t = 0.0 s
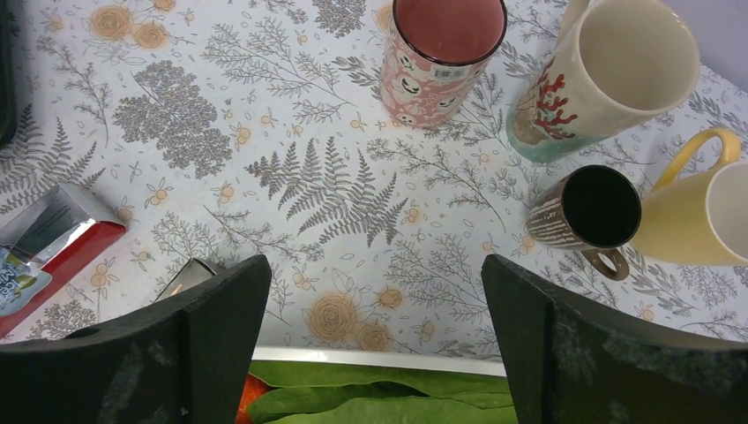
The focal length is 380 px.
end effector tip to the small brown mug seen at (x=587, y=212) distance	27.3 cm
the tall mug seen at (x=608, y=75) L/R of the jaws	right
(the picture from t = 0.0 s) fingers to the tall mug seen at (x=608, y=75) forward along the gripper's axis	22.5 cm
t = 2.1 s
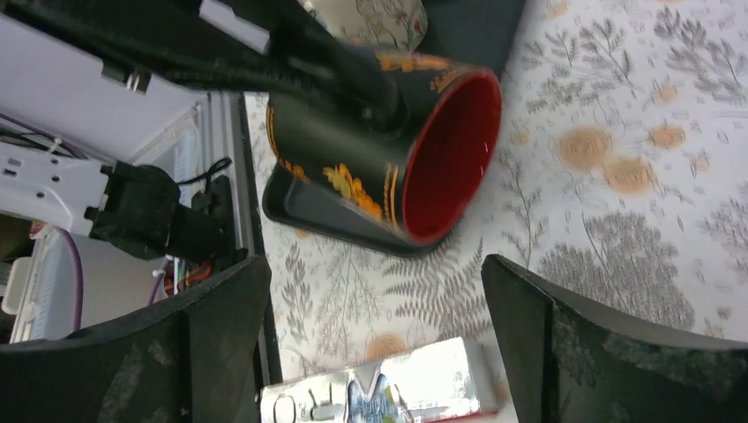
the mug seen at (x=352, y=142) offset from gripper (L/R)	left: 1.2 cm
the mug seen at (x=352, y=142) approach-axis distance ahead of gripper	7.3 cm
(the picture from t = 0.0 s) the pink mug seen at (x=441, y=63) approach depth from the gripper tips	17.6 cm
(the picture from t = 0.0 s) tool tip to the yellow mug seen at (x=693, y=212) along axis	11.1 cm
